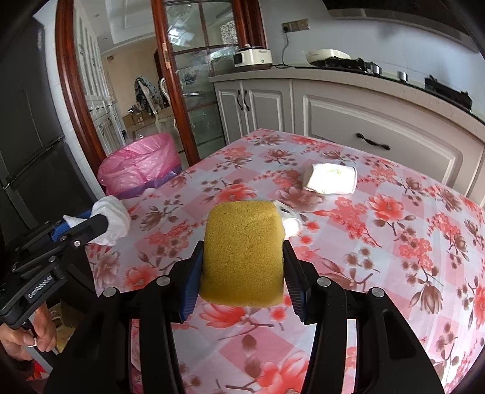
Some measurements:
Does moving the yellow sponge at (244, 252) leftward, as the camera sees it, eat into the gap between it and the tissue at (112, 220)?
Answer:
yes
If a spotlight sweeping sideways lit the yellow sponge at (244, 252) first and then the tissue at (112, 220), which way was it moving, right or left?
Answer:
left
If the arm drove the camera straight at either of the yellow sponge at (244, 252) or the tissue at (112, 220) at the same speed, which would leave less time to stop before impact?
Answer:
the yellow sponge
